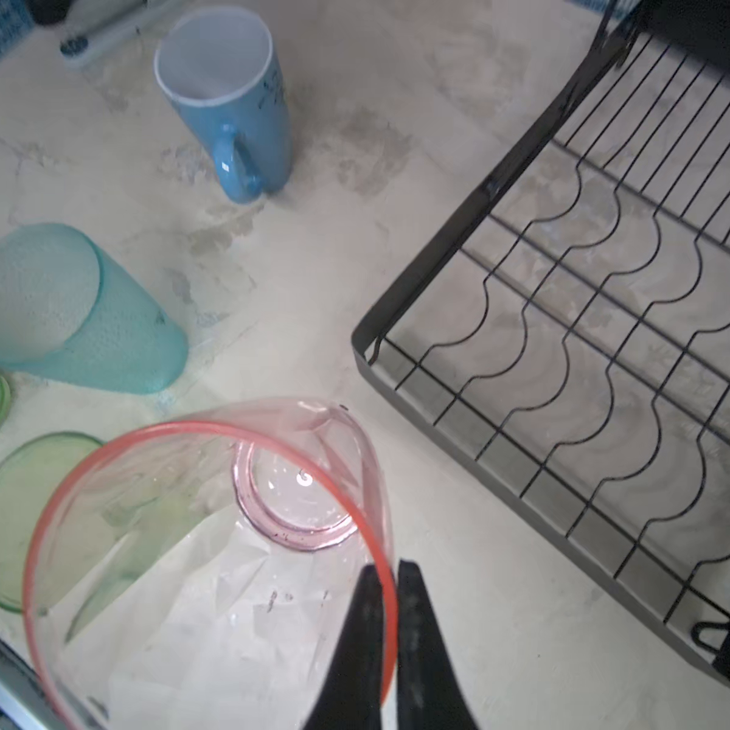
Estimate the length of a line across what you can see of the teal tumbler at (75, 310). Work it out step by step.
Real size ≈ 7.9 cm
Edges: (61, 380), (90, 240)
Size in pixels = √((90 − 61)² + (380 − 240)²) = 143 px
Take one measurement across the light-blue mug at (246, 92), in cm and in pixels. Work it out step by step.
Real size ≈ 7.5 cm
Edges: (189, 129), (280, 72)
Size in pixels = √((280 − 189)² + (129 − 72)²) = 107 px
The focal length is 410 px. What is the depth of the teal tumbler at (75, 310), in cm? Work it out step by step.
Depth = focal length × real size ÷ size in pixels = 410 × 7.9 ÷ 143 = 22.7 cm
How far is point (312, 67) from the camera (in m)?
0.416
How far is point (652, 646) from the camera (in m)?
0.270
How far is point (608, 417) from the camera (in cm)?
30.0
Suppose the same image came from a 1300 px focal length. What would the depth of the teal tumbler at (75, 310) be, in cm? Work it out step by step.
Depth = focal length × real size ÷ size in pixels = 1300 × 7.9 ÷ 143 = 71.8 cm
